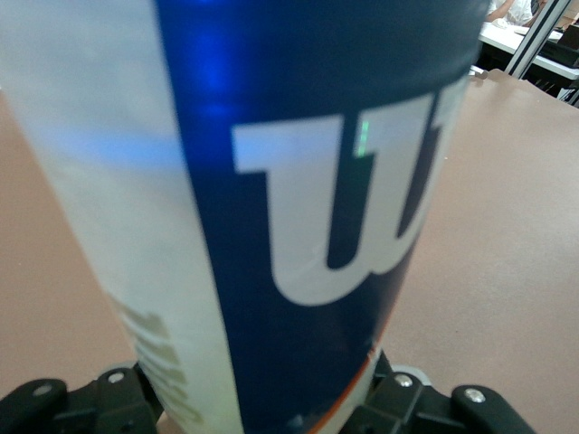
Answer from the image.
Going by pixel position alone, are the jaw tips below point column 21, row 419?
no
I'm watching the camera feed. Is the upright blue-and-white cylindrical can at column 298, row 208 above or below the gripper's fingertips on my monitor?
above
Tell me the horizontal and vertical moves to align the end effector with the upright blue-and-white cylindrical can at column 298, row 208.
right 1 cm; up 7 cm
